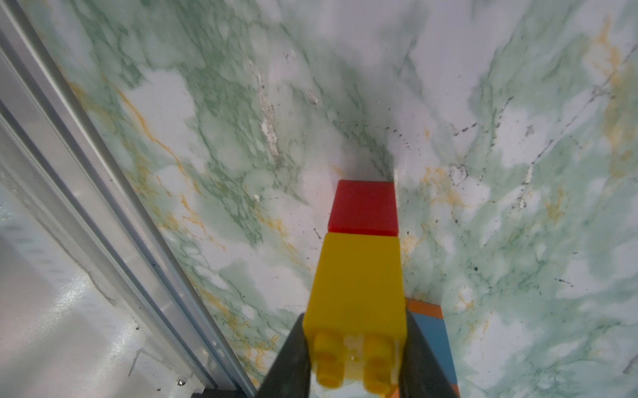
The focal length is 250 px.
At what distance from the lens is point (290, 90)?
12.1cm

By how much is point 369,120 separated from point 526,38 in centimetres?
7.1

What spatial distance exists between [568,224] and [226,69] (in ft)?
0.664

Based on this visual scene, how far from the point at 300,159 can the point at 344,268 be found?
0.068 m

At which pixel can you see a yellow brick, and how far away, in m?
[357, 287], 0.087 m

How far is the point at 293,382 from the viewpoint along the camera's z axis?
7.2 cm

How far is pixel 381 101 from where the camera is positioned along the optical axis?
0.379ft

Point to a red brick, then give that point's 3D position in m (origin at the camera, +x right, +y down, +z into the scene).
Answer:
[363,208], at (0.022, 0.004, 0.118)

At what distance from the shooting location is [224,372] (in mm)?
303

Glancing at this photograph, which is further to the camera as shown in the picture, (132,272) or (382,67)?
(132,272)

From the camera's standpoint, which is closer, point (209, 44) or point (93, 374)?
point (209, 44)

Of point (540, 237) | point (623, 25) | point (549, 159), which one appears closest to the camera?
point (623, 25)

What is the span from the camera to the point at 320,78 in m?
0.115

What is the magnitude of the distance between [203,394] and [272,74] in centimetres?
41.8

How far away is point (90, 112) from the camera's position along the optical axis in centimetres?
14.8

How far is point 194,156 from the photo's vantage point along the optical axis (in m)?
0.152

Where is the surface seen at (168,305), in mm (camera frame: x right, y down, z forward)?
(-133, 88, 242)

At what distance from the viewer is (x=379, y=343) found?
0.248 feet

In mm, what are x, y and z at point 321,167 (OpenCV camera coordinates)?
(2, -17, 140)
